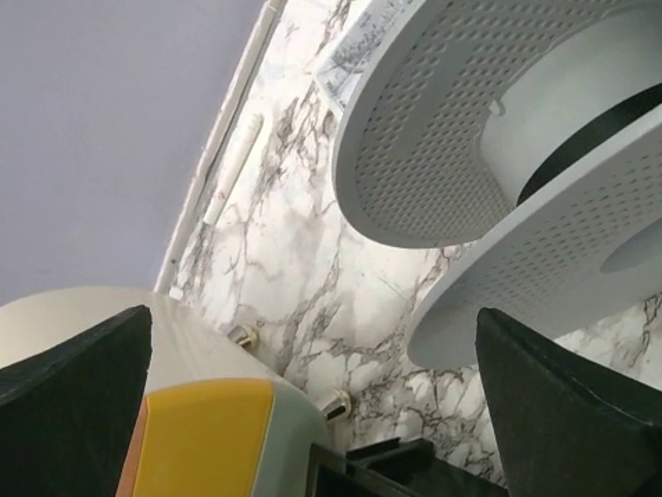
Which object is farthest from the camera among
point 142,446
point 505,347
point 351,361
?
point 351,361

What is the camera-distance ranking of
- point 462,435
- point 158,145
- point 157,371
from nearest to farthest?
point 157,371 → point 462,435 → point 158,145

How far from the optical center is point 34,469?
3.58 inches

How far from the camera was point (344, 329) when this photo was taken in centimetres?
42.4

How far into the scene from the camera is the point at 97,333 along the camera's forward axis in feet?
0.393

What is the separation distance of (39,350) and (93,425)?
9.69 inches

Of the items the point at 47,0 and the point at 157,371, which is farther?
the point at 47,0

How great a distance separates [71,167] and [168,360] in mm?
292

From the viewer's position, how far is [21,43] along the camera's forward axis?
0.441m

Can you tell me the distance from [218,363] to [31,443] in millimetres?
251

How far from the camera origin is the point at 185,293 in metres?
0.599

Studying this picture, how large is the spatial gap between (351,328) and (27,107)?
0.338 metres

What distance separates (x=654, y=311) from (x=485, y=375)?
181mm

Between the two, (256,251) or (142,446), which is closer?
(142,446)

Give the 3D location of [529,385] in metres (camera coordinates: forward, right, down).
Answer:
(0.108, 0.040, 0.027)

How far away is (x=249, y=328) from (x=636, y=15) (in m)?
0.400

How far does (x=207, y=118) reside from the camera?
0.583 metres

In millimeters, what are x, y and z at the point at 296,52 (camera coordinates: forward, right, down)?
(490, -31, -177)

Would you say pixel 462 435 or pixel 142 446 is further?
pixel 462 435

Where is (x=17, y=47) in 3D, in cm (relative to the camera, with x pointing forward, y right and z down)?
(44.1, -25.5, -16.3)

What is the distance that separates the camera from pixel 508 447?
120mm

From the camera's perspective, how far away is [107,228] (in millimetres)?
588

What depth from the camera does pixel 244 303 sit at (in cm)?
51.9
